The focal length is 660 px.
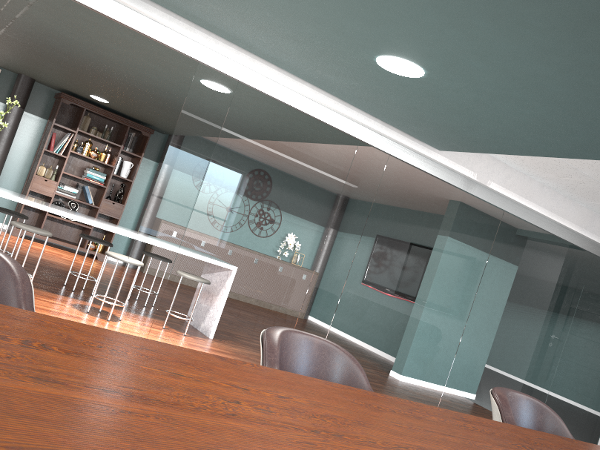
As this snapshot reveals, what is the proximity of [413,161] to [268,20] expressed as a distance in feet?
6.25

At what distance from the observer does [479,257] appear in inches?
208

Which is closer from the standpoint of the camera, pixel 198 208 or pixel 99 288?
pixel 198 208

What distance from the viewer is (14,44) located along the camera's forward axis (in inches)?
252

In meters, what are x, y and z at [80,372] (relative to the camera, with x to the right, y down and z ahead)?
(-0.35, 0.23, 1.03)

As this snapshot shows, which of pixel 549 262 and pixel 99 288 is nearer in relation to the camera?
pixel 549 262

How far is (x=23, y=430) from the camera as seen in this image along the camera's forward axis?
73 cm

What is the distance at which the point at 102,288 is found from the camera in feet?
22.0

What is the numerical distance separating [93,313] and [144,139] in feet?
14.8

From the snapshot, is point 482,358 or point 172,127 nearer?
point 482,358

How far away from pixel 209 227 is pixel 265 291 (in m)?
0.60

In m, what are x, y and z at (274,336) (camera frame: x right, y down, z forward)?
(-0.08, 0.34, 2.00)

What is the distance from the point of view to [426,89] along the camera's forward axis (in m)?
3.46

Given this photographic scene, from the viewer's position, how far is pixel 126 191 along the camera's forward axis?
9.25 m

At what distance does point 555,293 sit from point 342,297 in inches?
88.9

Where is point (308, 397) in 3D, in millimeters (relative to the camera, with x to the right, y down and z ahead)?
(19, 379, 1446)

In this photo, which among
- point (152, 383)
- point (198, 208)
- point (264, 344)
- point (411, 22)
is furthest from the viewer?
point (198, 208)

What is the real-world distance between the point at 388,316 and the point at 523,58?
260cm

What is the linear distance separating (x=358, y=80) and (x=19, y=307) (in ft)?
8.56

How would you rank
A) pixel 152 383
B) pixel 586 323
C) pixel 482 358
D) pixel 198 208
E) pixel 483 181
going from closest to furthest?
pixel 152 383 < pixel 198 208 < pixel 483 181 < pixel 482 358 < pixel 586 323

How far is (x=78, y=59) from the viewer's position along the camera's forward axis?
6056mm

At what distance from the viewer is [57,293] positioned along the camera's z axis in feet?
18.2

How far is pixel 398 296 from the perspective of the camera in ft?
16.1
